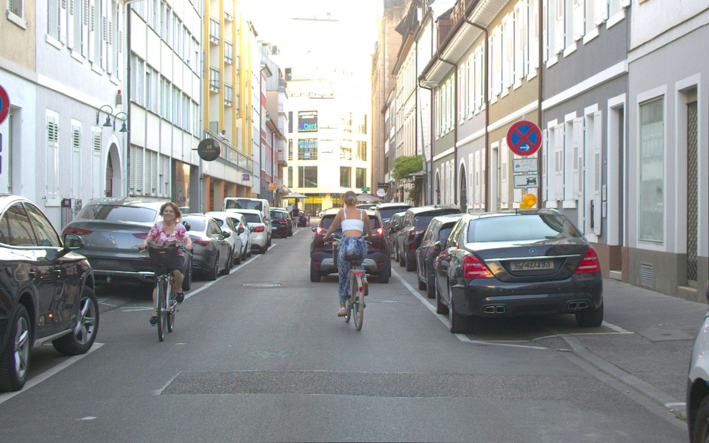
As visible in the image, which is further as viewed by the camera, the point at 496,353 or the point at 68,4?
the point at 68,4

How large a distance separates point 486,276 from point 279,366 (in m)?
3.54

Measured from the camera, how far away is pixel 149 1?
123ft

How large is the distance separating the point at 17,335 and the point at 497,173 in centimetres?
3449

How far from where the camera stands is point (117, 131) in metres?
34.6

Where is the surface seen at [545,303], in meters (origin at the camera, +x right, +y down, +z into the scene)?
(2.23, 0.99, 14.64)

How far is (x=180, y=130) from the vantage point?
157ft

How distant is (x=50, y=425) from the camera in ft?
29.1

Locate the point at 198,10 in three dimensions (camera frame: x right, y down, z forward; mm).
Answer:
(-6451, -8646, 53193)

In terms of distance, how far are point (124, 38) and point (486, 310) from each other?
77.8ft

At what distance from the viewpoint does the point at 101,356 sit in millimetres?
13242

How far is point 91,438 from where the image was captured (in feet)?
27.8

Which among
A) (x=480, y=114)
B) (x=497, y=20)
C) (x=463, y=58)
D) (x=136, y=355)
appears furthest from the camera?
(x=463, y=58)

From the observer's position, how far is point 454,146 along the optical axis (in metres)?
60.4

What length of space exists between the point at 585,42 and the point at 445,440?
838 inches

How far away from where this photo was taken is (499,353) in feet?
45.3

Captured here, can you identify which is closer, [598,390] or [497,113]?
[598,390]

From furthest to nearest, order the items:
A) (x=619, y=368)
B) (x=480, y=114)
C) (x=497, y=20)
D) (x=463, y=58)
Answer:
(x=463, y=58)
(x=480, y=114)
(x=497, y=20)
(x=619, y=368)

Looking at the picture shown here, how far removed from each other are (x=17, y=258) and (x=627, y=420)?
4957mm

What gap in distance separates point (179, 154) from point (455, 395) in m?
37.8

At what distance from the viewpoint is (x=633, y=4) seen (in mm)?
23405

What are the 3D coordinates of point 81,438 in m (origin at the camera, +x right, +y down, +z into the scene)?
(-1.79, 1.46, 8.39)

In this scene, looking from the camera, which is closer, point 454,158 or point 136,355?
point 136,355
